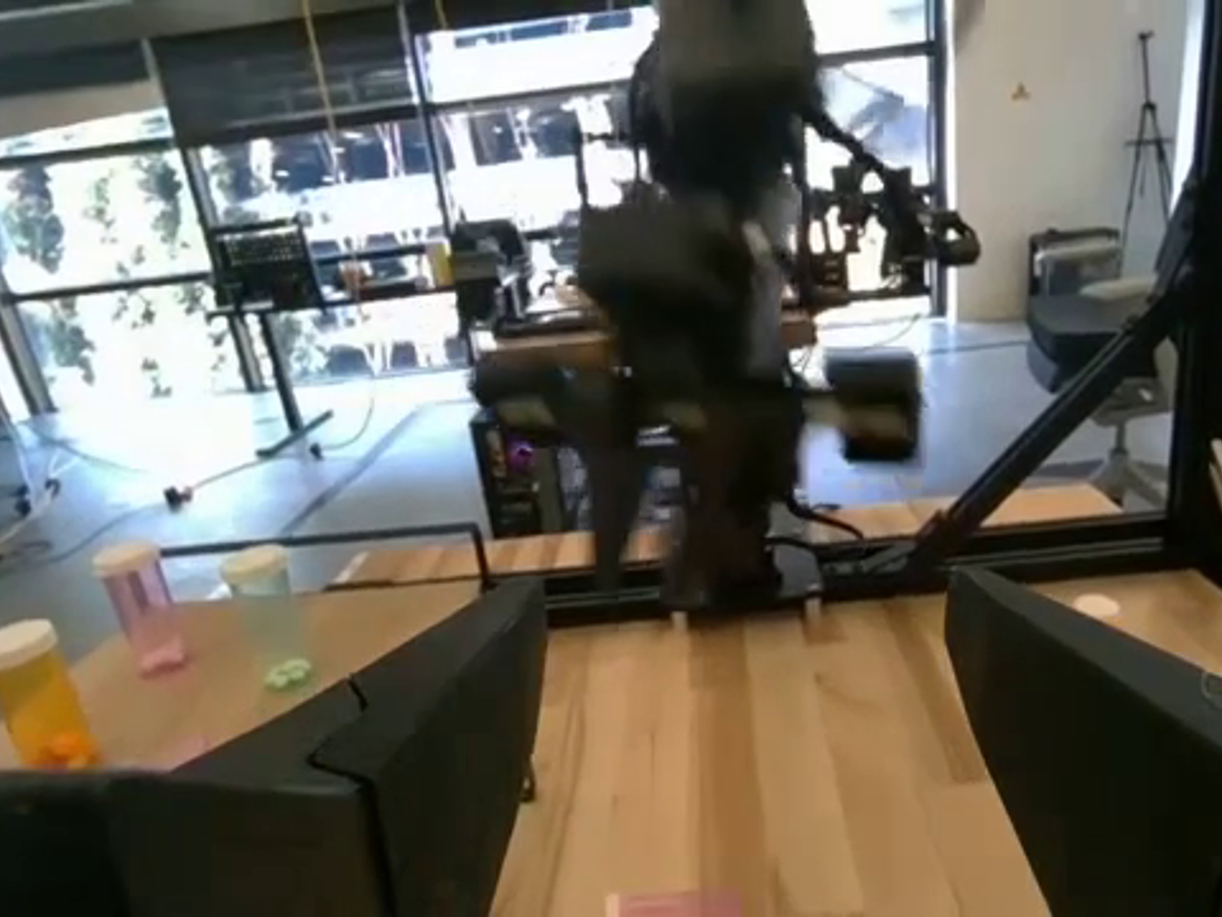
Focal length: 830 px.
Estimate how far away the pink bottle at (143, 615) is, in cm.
39.3
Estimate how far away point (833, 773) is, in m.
0.49
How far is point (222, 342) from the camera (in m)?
4.38
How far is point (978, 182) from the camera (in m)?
4.14
